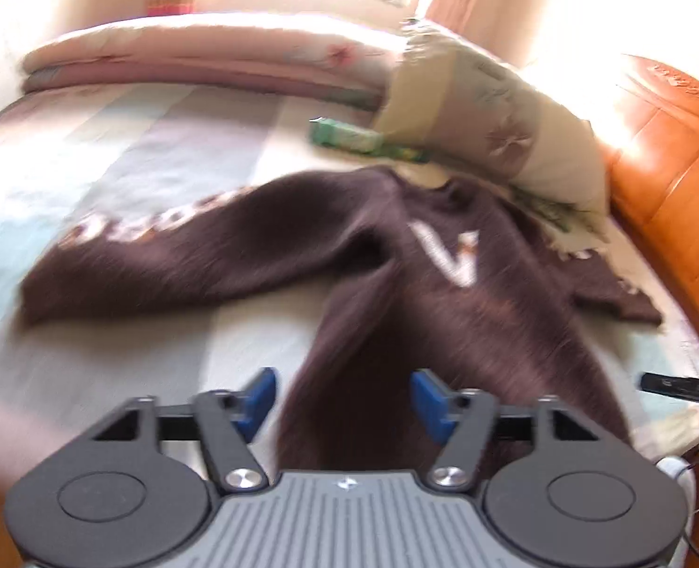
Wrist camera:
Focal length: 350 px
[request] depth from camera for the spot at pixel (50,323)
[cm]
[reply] About 25.0cm from the camera.
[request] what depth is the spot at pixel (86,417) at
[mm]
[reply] I'd say 209mm.
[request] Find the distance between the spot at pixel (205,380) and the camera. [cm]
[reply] Approximately 26.7cm.
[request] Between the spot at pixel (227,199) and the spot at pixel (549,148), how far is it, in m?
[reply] approx 0.749m
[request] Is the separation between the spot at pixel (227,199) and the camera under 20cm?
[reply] nope
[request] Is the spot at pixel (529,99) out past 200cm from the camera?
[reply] nope
